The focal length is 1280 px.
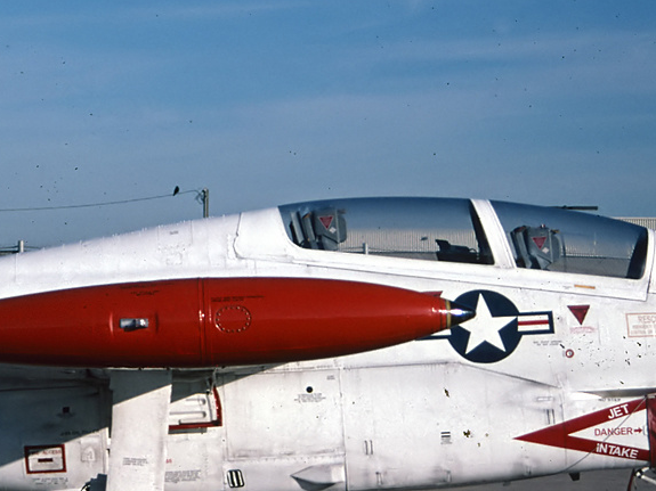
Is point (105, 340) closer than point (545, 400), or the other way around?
point (105, 340)

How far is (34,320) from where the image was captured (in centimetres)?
831

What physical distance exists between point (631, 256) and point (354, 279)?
2289 millimetres

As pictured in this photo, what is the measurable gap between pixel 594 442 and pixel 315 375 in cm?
218

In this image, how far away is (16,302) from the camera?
27.7 ft

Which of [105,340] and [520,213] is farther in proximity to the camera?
[520,213]

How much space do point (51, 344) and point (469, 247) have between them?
343cm

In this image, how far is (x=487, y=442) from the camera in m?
9.90

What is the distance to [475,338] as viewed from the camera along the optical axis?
9.91 meters

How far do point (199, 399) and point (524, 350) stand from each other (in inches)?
97.2

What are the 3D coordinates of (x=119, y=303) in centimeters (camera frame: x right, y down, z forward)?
(-138, 39, 840)

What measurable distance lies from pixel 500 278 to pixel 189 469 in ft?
9.06

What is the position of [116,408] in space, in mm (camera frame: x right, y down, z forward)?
(-1512, 1179, 9079)

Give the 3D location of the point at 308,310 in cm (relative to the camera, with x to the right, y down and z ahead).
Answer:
(-13, 43, 849)

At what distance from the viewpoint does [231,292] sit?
8535 mm

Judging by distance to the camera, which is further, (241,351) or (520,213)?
(520,213)

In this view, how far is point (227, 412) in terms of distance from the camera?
9630mm

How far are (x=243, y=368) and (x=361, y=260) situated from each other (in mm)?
1204

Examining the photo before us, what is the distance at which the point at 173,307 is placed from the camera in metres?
8.41

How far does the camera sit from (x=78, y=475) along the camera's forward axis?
956 centimetres

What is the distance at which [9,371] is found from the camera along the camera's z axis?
957cm
